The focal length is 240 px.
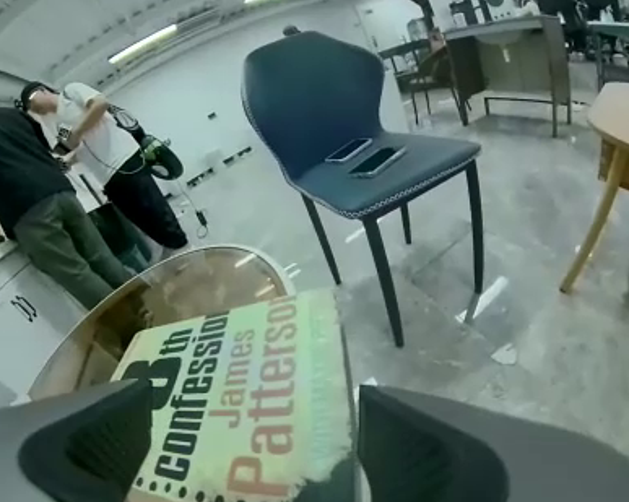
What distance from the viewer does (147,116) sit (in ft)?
12.191

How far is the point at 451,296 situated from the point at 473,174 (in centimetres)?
36.7

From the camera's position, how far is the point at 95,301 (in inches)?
31.21

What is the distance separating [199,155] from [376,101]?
4.723m

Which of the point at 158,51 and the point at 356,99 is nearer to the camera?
the point at 356,99

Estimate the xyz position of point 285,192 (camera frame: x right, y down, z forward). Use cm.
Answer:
(-22.9, -48.1, 200.8)

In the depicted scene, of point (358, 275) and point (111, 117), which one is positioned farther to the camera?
point (111, 117)

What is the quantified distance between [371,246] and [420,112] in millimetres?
2906

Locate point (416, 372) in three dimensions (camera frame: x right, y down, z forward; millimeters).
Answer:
(270, 301, 590)

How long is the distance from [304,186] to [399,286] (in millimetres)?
462

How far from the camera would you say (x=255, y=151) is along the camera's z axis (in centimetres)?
458.9

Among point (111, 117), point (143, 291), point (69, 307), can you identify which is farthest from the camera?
point (111, 117)

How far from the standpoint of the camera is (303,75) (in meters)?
0.674

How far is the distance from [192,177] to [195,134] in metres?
0.891

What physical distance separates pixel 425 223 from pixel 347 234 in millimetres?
351

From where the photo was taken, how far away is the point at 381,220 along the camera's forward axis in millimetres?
1209

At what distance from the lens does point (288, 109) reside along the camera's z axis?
67.0 centimetres

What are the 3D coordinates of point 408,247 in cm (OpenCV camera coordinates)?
(37.1, -1.5, 98.6)

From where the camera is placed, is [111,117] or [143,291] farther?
[111,117]

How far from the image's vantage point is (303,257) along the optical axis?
1.159 meters

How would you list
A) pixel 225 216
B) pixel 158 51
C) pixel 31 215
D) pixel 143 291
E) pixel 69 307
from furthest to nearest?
1. pixel 158 51
2. pixel 225 216
3. pixel 69 307
4. pixel 31 215
5. pixel 143 291

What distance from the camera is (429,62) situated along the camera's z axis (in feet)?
6.150

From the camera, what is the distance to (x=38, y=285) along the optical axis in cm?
67.3
